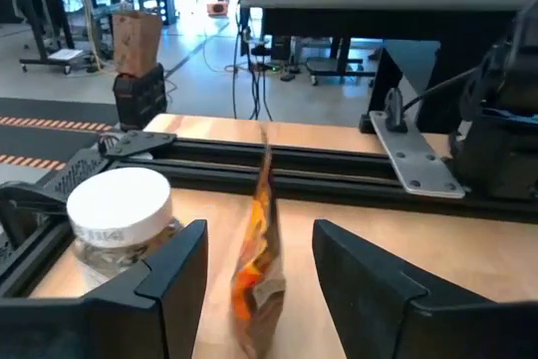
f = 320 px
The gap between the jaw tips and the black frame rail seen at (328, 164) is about 250 millimeters.
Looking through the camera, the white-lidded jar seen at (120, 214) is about 135 millimeters away.
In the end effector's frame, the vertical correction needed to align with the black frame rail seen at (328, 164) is 42 millimeters down.
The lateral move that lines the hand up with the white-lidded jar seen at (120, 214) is 56 millimeters to the left.
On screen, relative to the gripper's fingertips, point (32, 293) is lower.
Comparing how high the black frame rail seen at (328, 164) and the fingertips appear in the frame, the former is higher.
